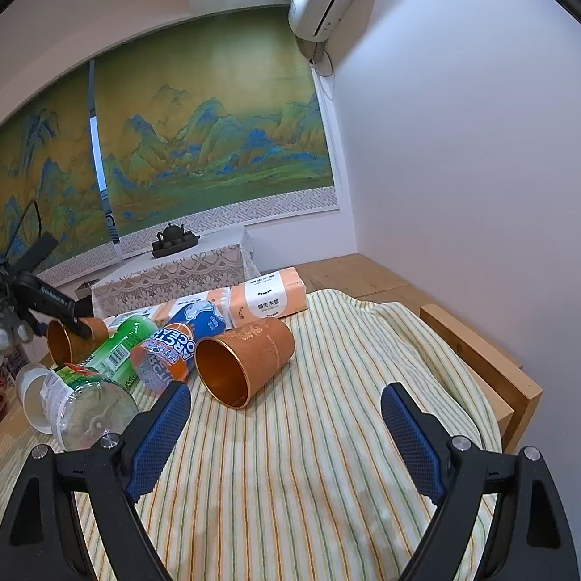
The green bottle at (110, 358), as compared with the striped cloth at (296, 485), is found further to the left in the image.
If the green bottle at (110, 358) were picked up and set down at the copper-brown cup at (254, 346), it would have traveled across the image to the right.
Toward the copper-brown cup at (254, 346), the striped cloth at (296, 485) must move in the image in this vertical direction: up.
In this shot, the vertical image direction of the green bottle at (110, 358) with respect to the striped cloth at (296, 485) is up.
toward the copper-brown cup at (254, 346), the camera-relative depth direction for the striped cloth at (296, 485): farther
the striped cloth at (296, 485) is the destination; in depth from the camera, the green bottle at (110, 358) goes closer
